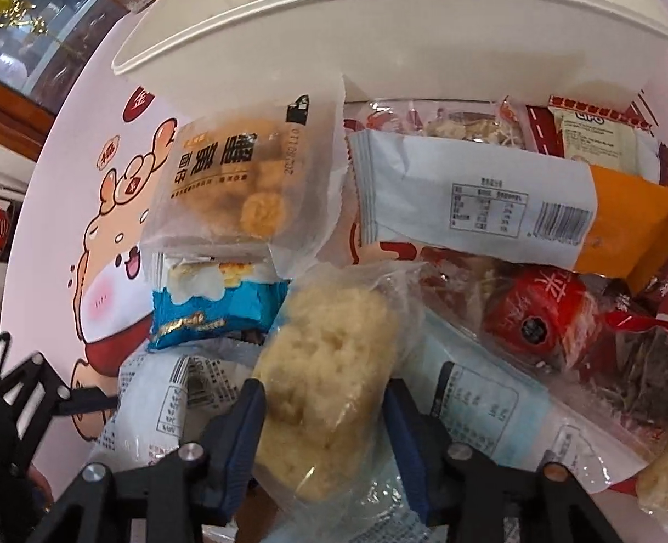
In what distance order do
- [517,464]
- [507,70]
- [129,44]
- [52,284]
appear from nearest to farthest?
[517,464]
[507,70]
[129,44]
[52,284]

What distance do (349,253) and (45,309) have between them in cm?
32.4

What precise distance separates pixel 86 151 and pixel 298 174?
0.33 m

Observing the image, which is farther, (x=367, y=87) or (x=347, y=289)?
(x=367, y=87)

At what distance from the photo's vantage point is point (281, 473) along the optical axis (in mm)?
109

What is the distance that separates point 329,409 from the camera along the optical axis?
0.346ft

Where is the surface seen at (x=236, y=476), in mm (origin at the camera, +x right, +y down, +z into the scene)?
(-24, 50, 69)

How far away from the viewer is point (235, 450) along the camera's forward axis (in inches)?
2.95

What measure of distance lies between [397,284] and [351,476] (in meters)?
0.07

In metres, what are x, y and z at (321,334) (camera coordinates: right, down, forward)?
(-0.004, 0.022, 0.116)

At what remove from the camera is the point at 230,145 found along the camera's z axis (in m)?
0.15

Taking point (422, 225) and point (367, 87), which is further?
point (367, 87)

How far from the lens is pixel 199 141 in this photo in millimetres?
157

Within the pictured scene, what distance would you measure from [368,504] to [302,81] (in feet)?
0.67

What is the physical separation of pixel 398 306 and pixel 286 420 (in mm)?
57

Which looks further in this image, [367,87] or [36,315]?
[36,315]

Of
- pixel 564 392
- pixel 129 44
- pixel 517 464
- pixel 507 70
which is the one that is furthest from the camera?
pixel 129 44

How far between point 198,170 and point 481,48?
14.8cm

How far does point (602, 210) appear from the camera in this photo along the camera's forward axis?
0.08m

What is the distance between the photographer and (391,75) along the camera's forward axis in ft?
0.50

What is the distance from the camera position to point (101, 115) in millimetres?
307

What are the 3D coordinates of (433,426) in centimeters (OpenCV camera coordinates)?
(2.9, 4.3, 8.4)

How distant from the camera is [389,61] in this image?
0.466 ft
